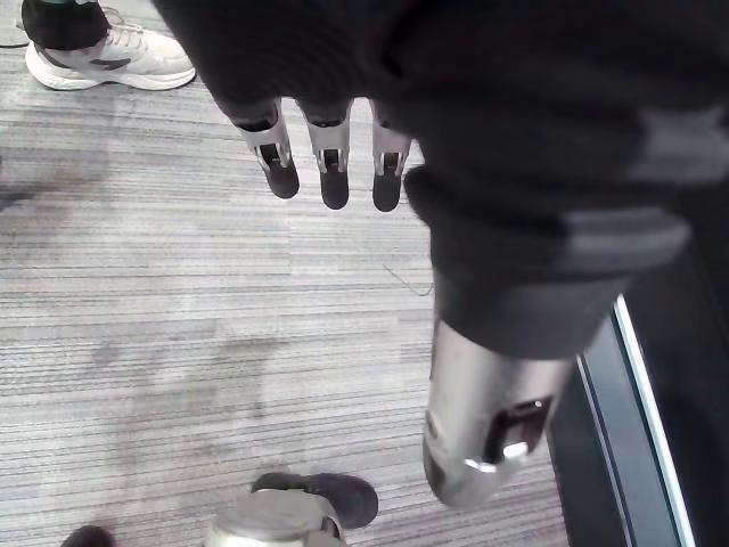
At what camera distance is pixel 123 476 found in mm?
485

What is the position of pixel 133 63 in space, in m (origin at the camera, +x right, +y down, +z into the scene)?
(-0.439, -0.398, 0.630)

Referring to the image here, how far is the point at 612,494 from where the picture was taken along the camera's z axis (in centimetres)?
49.6

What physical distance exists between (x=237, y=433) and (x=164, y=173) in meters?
0.470

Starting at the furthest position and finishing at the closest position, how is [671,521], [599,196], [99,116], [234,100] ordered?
[99,116], [671,521], [234,100], [599,196]

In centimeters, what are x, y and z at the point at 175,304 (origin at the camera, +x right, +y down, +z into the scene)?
(-32.5, 3.6, 56.6)

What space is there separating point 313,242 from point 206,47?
1.912 ft

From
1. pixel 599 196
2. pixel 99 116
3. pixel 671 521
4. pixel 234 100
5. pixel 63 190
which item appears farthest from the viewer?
pixel 99 116

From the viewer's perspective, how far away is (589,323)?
0.248ft

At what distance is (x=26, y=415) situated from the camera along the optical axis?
0.480 m

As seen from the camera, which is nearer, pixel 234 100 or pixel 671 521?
pixel 234 100

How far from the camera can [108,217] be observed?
585mm

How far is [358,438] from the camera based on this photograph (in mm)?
562

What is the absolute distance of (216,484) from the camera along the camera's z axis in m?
0.507

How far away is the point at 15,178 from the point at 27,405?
0.371m

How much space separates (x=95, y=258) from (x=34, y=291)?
9.2 cm

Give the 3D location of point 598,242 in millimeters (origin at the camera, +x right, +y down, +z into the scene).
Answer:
(40, -7, 62)

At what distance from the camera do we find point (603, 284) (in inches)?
2.74

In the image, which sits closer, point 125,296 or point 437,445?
point 437,445

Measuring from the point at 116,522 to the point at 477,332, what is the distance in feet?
2.053

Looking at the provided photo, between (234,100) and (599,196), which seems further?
(234,100)

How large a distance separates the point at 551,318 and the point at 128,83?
2.848 feet

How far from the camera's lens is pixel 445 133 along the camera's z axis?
61 mm
